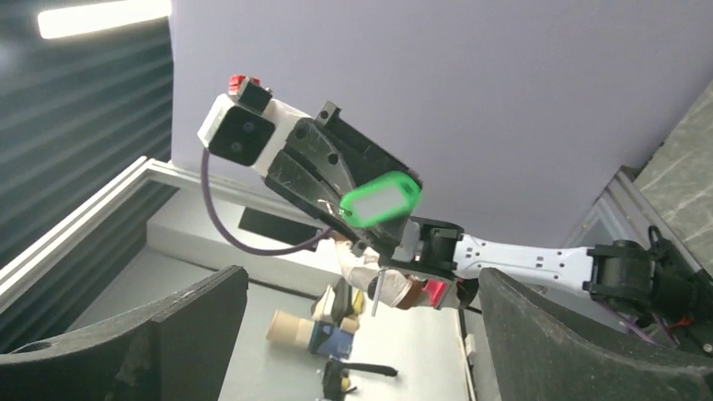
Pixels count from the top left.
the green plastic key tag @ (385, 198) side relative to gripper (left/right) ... right
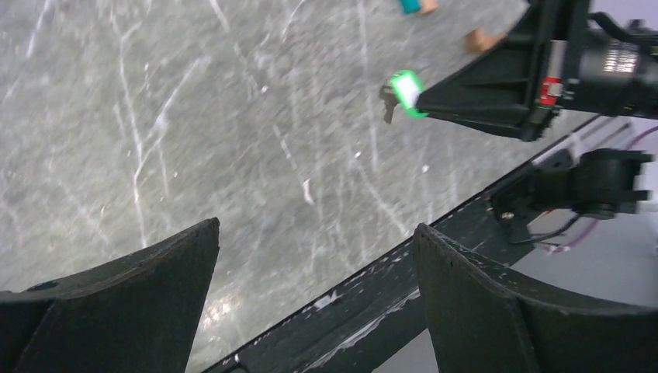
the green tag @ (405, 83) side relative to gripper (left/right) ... right
